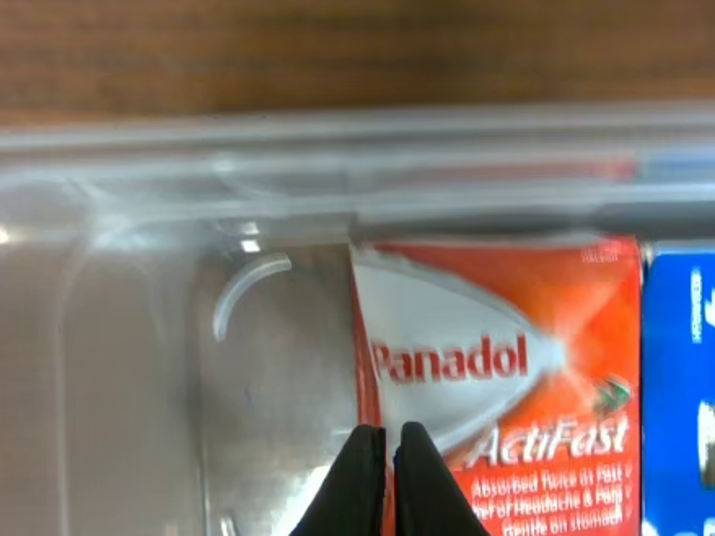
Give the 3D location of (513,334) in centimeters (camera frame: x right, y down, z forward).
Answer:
(3.6, 1.5, 12.1)

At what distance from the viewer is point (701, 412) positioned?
0.425 feet

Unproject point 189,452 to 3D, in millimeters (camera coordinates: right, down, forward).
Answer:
(-50, 55, 160)

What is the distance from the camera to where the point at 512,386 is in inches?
4.68

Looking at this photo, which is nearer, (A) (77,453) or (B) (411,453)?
(B) (411,453)

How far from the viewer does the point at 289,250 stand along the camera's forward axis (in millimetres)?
158

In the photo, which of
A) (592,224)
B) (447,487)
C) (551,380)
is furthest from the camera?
(592,224)

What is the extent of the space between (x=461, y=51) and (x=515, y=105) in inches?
0.90

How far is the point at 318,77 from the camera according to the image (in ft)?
0.52

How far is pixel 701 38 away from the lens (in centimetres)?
15.7

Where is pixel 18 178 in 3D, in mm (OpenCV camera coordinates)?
(-99, -26, 158)

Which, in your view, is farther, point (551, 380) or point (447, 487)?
point (551, 380)

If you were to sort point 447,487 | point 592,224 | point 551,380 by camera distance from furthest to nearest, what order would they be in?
1. point 592,224
2. point 551,380
3. point 447,487

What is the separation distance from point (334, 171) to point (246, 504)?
10.3 cm

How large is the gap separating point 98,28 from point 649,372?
0.18 meters

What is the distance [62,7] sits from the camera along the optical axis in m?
0.16

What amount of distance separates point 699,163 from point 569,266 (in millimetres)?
72

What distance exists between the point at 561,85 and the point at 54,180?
6.05 inches

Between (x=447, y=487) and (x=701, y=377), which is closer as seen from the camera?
(x=447, y=487)

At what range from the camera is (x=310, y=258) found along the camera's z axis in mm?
158

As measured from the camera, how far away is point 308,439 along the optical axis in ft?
0.52

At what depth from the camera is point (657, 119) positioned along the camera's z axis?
0.16 metres
